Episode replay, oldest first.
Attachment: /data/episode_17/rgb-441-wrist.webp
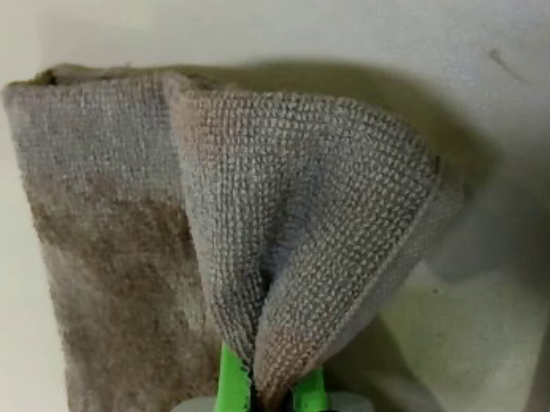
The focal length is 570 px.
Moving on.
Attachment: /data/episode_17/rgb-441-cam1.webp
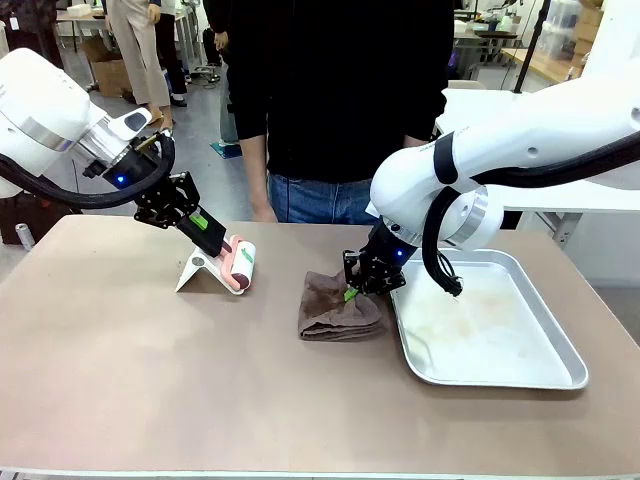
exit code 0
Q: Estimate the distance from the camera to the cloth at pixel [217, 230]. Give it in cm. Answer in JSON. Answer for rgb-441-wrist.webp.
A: {"result_cm": 12.3}
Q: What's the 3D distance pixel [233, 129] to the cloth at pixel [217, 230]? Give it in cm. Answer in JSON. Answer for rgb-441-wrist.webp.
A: {"result_cm": 2.2}
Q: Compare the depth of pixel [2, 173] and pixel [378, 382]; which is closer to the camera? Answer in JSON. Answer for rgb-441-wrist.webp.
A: {"result": "pixel [378, 382]"}
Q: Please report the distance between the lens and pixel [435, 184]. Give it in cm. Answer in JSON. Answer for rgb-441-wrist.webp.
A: {"result_cm": 11.0}
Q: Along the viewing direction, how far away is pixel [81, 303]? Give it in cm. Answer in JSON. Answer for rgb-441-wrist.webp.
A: {"result_cm": 18.2}
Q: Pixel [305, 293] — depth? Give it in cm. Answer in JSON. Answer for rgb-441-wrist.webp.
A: {"result_cm": 11.7}
